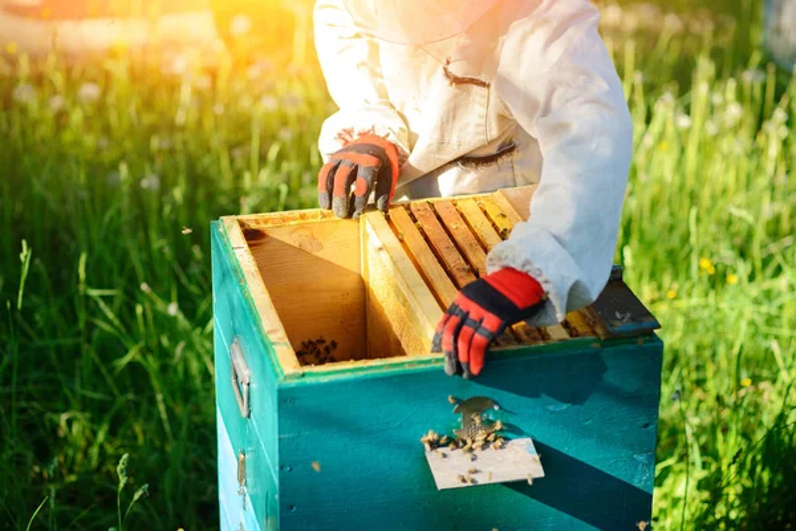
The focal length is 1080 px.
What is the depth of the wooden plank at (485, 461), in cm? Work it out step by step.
Endpoints: (430, 472), (540, 458)
Physical size ~ 17.6 cm
Size in pixels = sqrt((540 - 430)**2 + (472 - 458)**2) = 111 px
Depth = focal length * physical size / size in pixels = 1080 * 17.6 / 111 = 171.2 cm
